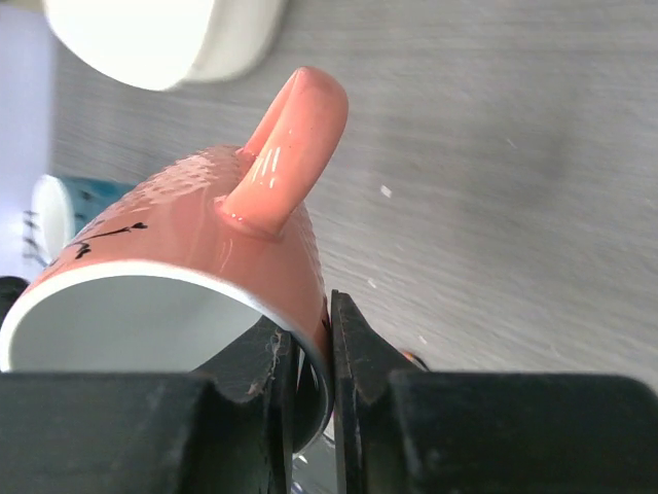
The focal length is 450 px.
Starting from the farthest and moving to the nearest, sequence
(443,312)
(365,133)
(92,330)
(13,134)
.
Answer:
1. (13,134)
2. (365,133)
3. (443,312)
4. (92,330)

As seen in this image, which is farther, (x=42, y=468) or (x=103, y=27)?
(x=103, y=27)

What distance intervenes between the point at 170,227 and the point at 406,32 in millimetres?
230

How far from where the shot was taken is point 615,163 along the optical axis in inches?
8.26

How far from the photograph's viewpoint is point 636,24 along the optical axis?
0.201 meters

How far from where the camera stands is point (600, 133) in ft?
0.698

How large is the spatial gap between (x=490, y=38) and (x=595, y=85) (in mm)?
61

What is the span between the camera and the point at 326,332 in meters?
0.113

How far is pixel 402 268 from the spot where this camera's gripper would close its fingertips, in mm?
147

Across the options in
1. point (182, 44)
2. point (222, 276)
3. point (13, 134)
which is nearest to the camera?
point (222, 276)

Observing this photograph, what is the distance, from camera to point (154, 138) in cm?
46.2

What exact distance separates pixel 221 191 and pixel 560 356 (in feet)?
0.658

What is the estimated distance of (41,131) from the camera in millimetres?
704

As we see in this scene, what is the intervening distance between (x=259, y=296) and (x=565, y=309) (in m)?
0.191

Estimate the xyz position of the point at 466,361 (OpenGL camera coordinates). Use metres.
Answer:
(0.081, -0.068, -0.263)

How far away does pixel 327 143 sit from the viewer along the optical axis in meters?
0.099

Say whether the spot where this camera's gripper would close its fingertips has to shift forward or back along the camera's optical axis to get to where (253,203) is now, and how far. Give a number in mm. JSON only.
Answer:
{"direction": "back", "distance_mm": 45}

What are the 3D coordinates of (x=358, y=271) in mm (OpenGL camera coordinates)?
(20, -17, -309)

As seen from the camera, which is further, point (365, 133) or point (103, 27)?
point (103, 27)

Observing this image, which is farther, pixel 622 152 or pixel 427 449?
pixel 622 152

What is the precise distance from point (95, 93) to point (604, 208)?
56.2cm

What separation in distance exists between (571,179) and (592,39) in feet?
0.218

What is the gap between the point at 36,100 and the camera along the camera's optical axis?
26.93 inches

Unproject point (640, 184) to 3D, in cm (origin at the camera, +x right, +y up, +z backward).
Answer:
(14.3, 2.9, -20.4)

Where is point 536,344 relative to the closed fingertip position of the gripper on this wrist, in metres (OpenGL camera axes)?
(0.116, -0.035, -0.089)

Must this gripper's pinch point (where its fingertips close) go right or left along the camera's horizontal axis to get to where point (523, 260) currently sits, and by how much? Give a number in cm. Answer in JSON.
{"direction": "right", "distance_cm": 10.9}

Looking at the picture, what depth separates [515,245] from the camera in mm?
241
